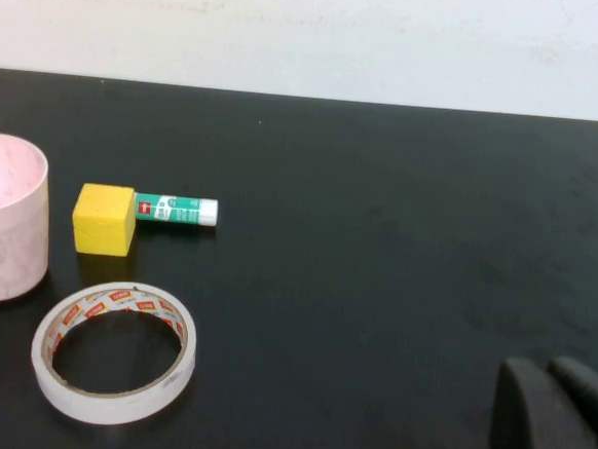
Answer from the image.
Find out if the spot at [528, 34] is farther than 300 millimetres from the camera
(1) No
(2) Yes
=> 2
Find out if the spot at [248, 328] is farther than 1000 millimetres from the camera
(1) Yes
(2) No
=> 2
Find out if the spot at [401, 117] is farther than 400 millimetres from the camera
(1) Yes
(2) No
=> 1
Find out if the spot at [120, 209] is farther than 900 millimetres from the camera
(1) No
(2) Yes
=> 1
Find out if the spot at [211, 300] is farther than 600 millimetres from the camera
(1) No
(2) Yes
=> 1
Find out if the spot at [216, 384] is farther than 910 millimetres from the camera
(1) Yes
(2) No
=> 2
